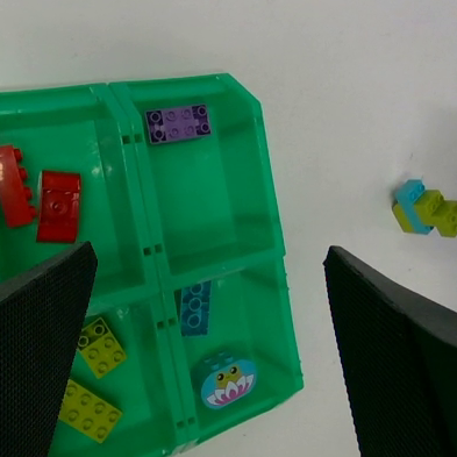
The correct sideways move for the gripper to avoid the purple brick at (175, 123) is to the right.
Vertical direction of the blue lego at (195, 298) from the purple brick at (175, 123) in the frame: down
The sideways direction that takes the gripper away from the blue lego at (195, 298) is right.
